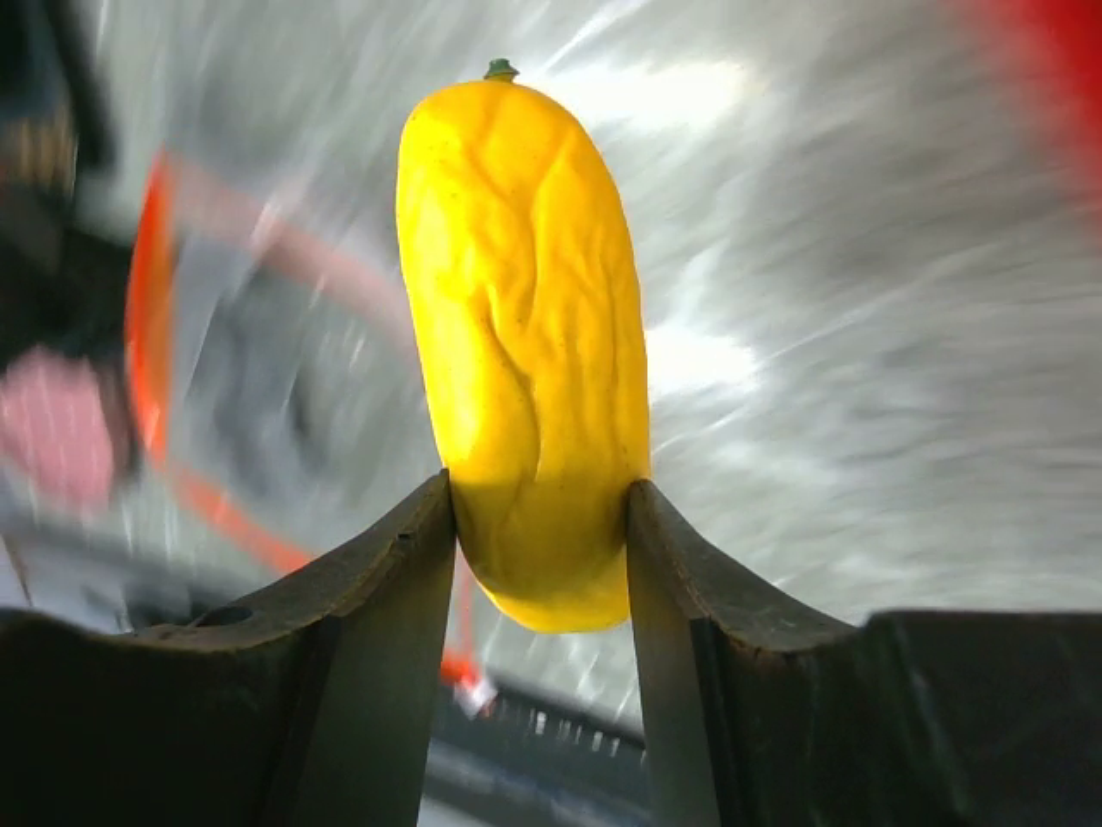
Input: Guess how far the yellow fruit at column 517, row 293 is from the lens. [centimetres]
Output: 11.9 centimetres.
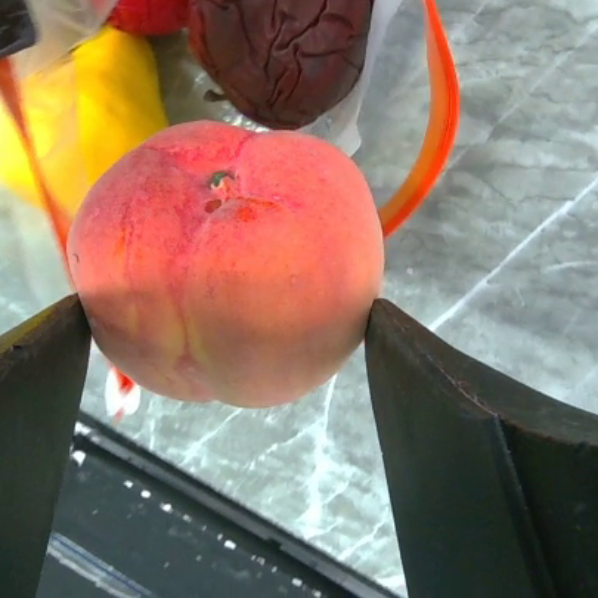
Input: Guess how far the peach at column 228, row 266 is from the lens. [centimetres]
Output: 12.2 centimetres.
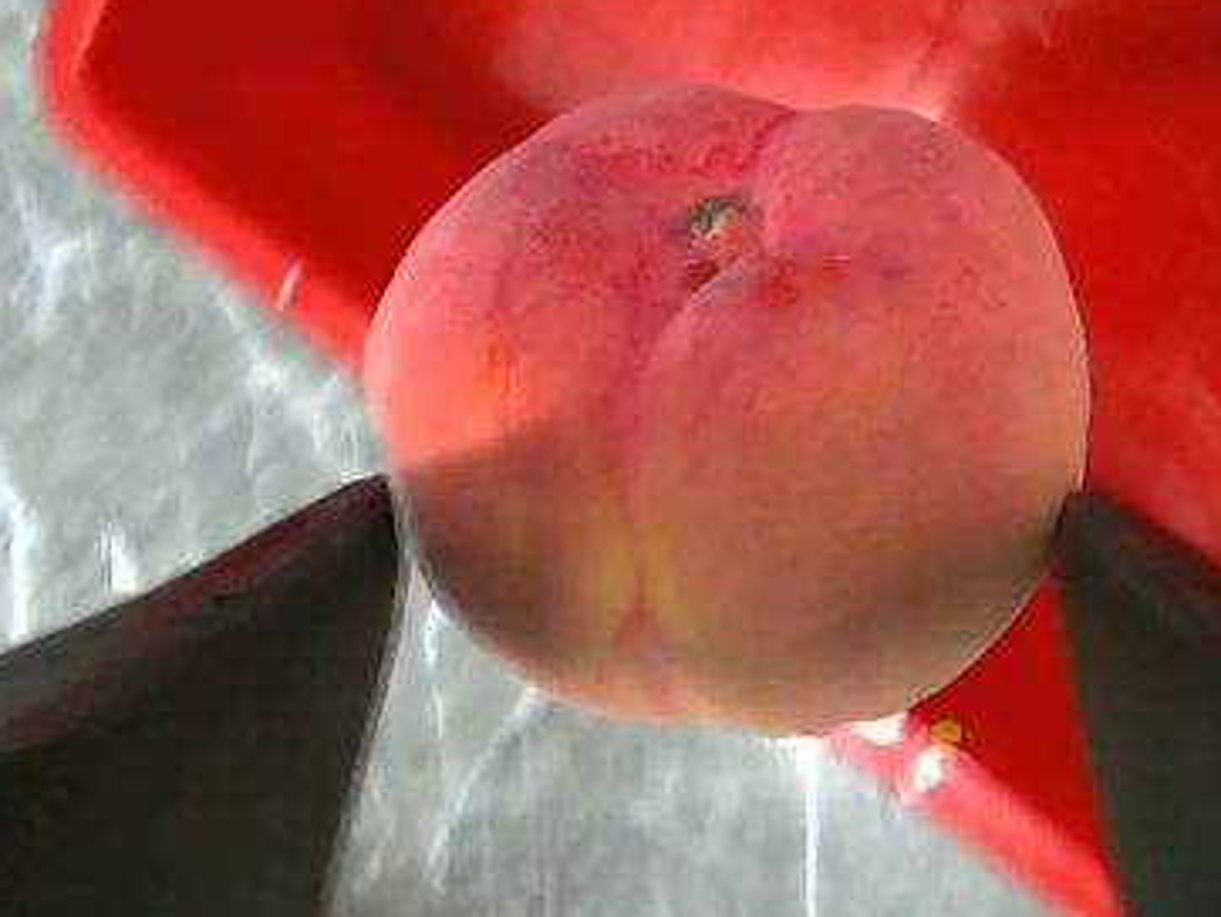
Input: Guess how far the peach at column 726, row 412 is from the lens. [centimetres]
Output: 12.4 centimetres.
